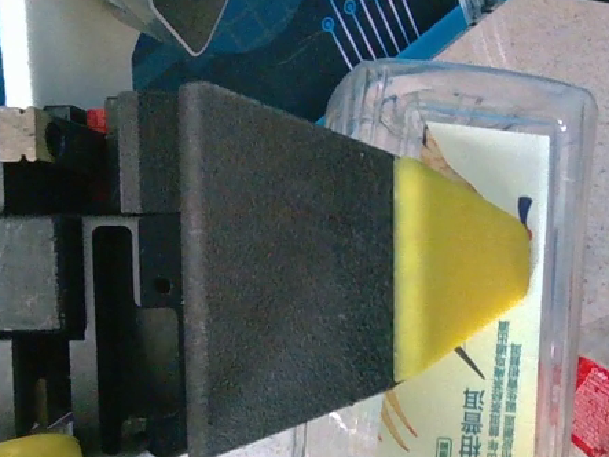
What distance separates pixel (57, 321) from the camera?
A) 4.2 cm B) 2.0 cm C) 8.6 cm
C
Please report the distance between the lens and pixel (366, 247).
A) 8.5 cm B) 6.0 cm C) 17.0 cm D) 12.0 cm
A
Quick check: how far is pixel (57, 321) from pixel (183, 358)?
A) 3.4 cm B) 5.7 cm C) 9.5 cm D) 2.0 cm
D
